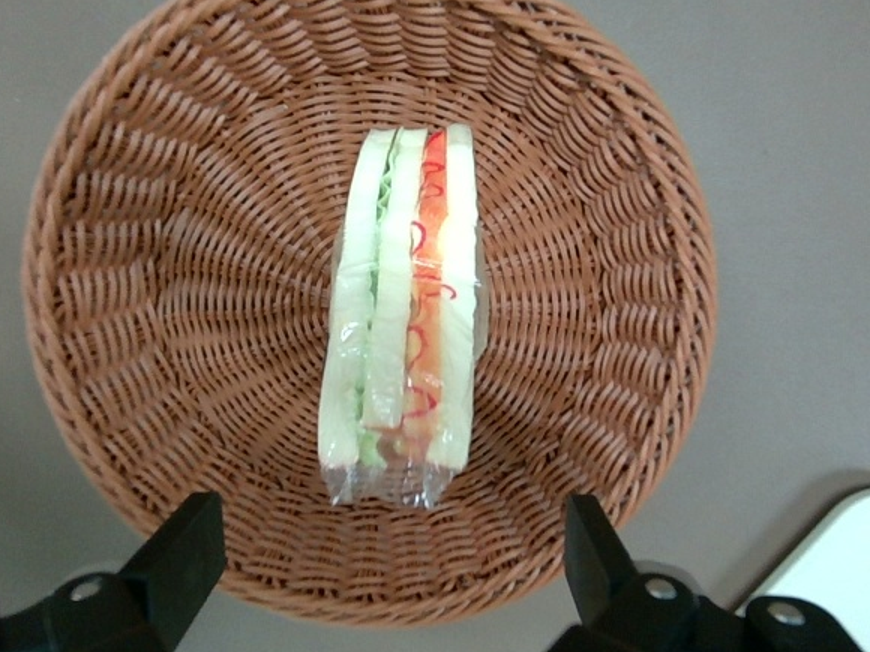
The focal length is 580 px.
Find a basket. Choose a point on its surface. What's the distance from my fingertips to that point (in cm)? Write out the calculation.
Where the fingertips would meet: pixel (398, 502), depth ≈ 16.3 cm
Basket: pixel (192, 188), depth ≈ 27.7 cm
Ahead = object depth - fingertip depth = 27.7 - 16.3 = 11.4 cm
Right of the fingertips ≈ -10.7 cm
Down from the fingertips ≈ -11.4 cm
Straight-line distance = √(ahead² + right² + down²) = √(11.4² + (-10.7)² + (-11.4)²) = 19.3 cm
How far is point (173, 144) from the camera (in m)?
0.26
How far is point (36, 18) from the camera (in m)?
0.28
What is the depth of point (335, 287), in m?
0.20
